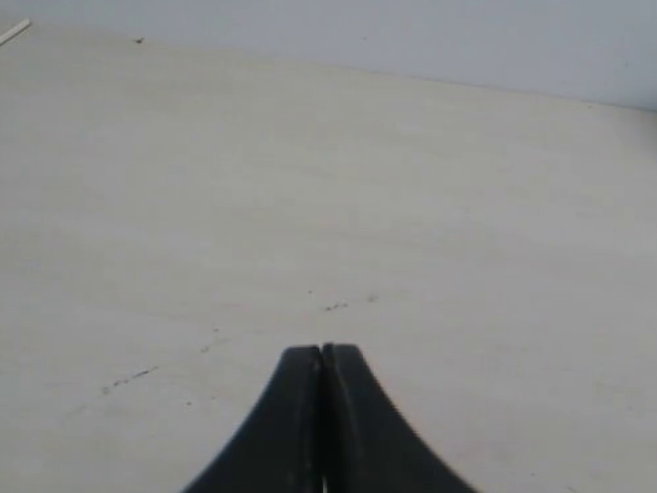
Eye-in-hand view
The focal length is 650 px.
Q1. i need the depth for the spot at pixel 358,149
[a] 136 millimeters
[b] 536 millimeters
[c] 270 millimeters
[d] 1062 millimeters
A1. [b]

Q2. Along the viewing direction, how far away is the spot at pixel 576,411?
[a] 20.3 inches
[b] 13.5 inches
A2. [b]

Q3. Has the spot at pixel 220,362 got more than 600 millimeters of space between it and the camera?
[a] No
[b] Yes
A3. [a]

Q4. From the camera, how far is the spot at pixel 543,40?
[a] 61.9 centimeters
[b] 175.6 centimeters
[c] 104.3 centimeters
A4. [a]

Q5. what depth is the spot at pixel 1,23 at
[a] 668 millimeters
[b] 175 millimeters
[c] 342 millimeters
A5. [a]

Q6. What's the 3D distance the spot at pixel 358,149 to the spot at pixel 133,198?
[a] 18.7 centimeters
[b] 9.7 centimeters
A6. [a]

